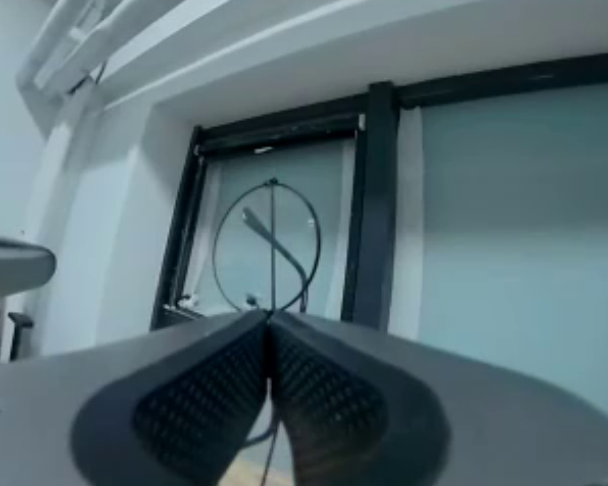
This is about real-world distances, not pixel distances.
> Now find how far point (x=266, y=170) is from point (x=433, y=60).
30.0 in
> How much distance separates the camera from point (x=266, y=170)?
48.9 in
> What distance is point (x=156, y=293) from the camera at?
51.7 in
> Tell me how far into the scene point (x=321, y=176) sits, measured from the camera.
43.1 in
